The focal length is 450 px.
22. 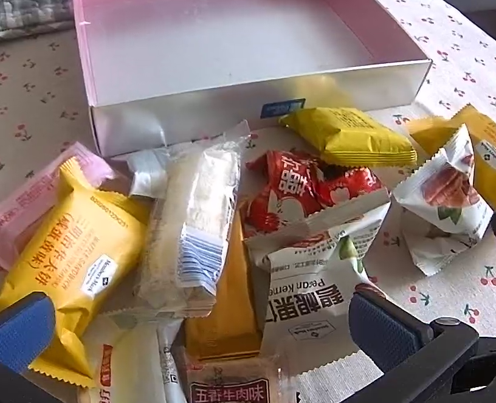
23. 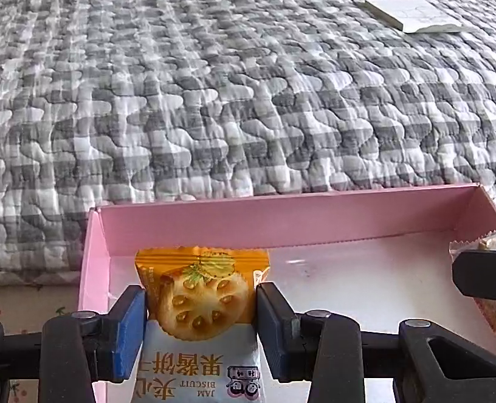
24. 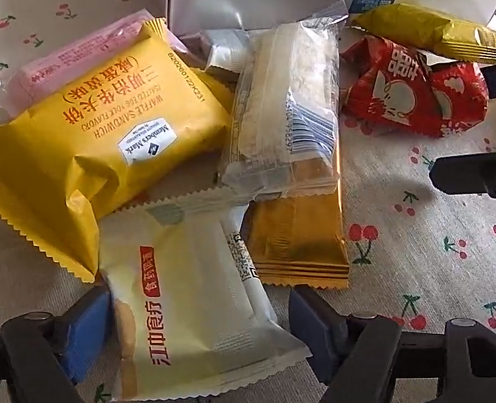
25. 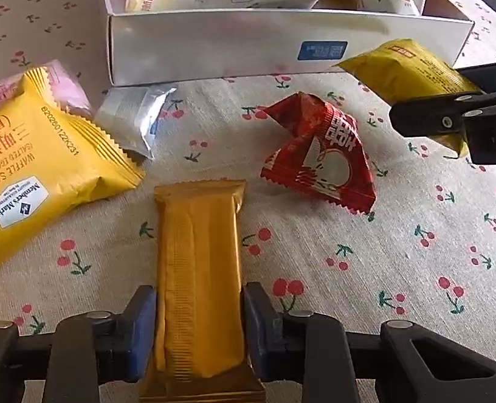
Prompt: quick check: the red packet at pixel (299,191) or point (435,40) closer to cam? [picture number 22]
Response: The red packet at pixel (299,191).

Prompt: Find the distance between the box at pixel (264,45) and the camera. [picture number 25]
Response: 247 mm.

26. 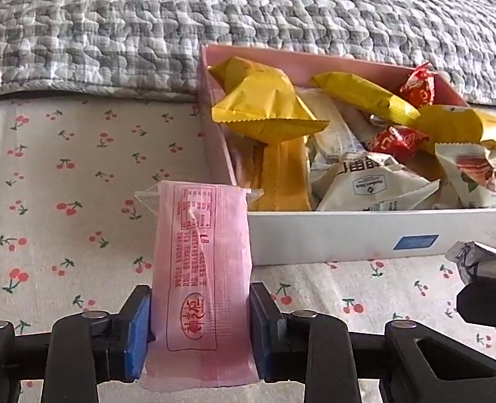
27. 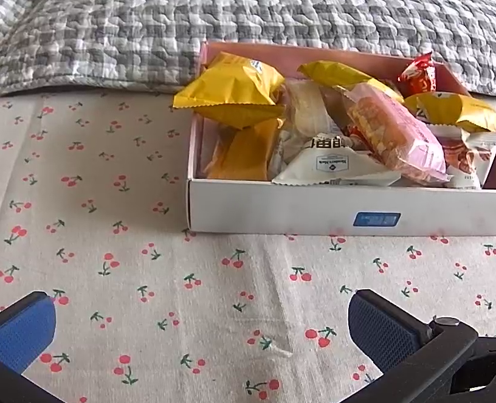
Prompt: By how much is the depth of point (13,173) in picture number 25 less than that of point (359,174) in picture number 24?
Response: 48 mm.

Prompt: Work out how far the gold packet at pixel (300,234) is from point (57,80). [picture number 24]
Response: 123 mm.

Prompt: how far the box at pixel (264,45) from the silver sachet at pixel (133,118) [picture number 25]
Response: 88 mm.

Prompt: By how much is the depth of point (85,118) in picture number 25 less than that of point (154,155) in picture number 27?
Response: 158 mm.

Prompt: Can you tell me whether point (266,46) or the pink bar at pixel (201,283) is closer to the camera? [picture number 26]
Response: The pink bar at pixel (201,283).

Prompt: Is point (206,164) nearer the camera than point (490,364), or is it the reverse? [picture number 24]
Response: Point (490,364).

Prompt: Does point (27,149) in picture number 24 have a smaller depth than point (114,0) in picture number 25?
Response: Yes.

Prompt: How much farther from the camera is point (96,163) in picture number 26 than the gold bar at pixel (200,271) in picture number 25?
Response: 171 mm.

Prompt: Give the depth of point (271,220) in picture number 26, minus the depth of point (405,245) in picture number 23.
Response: -51 mm.

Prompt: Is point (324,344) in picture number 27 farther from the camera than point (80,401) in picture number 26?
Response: Yes.

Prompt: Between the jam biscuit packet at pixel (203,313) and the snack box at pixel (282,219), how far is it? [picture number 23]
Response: 131 mm.

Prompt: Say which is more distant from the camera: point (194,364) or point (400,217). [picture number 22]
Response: Point (400,217).

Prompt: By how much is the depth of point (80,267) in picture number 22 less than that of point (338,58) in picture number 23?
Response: 136 mm.

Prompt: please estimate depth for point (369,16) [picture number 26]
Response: 460 mm.

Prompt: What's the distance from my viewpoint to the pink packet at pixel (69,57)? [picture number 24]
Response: 191 mm.

